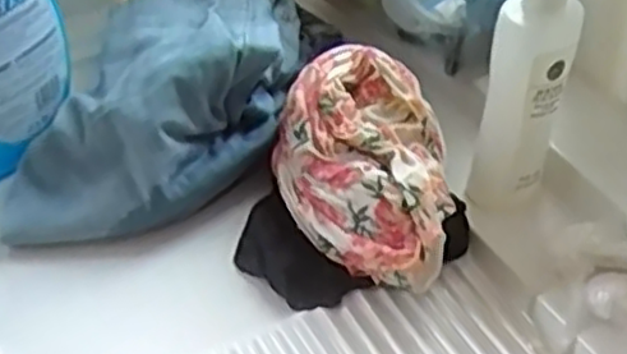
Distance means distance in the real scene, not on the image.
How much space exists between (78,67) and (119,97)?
25.0cm

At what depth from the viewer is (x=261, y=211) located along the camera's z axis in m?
0.658

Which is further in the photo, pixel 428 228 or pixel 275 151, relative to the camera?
pixel 275 151

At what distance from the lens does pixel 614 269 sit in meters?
0.599

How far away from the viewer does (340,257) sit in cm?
62.0

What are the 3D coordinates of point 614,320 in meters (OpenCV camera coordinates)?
(0.207, 0.098, 0.570)

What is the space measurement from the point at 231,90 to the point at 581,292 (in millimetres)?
311

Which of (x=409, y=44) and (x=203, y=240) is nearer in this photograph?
(x=203, y=240)

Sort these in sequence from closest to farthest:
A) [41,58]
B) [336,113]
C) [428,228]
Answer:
[428,228] < [336,113] < [41,58]

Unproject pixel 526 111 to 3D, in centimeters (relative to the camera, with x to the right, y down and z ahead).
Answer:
(15.6, -4.8, 61.1)

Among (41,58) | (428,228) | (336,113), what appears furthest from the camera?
(41,58)

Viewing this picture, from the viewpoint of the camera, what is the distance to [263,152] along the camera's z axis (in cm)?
69.6

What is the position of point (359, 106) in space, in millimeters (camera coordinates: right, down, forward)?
(36, -55, 663)

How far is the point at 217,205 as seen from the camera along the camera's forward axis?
69.7cm

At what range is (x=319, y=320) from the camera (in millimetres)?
612

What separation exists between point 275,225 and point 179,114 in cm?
11.0

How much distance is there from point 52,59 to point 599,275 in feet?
1.596

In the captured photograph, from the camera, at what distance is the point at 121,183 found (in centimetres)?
65.6

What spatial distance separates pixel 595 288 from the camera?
58.8 centimetres

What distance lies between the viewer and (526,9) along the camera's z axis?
0.574m

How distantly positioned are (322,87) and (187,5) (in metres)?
0.216

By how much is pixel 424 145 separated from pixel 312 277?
134mm

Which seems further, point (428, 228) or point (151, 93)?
point (151, 93)
